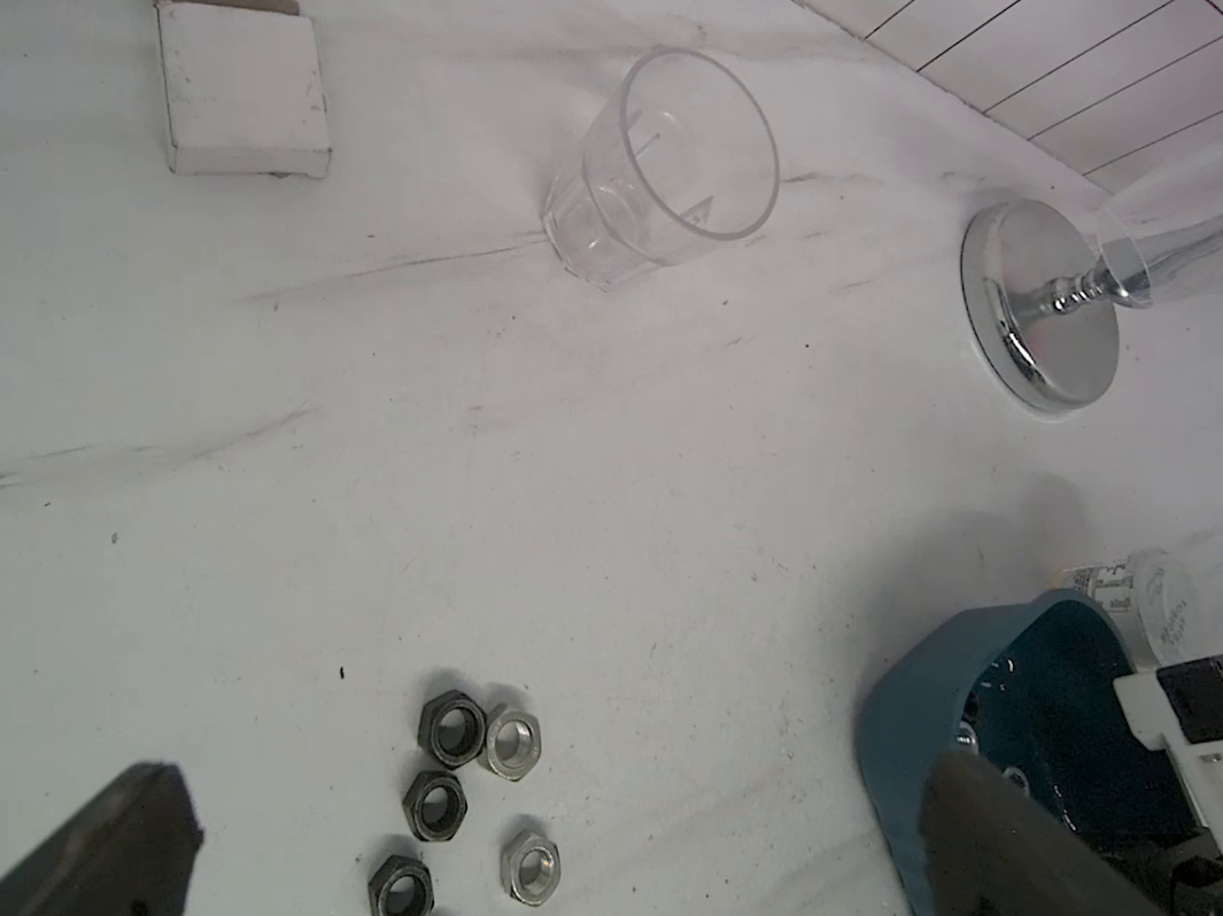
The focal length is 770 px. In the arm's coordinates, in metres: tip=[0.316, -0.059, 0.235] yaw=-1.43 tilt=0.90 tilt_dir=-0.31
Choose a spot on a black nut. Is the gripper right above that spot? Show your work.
Black nut: pixel (453, 723)
Spot straight below the gripper: (232, 676)
Gap right in the picture: about 0.085 m
Gap up in the picture: about -0.019 m
Picture right, in the arm's axes = (cos(yaw), sin(yaw)) = (cos(-1.43), sin(-1.43)) = (0.140, -0.990)
Picture up, in the arm's axes = (-sin(yaw), cos(yaw)) = (0.990, 0.140)
Move = gap right * picture right + gap up * picture up = 0.085 * (0.140, -0.990) + (-0.019) * (0.990, 0.140) = (-0.007, -0.087) m
Goal = tip + move = (0.316, -0.059) + (-0.007, -0.087) = (0.309, -0.146) m
Length of the move = sqrt((-0.007)^2 + (-0.087)^2) = 0.087 m
Lined up (within 0.02 m)? 0.087 >= 0.02, so no
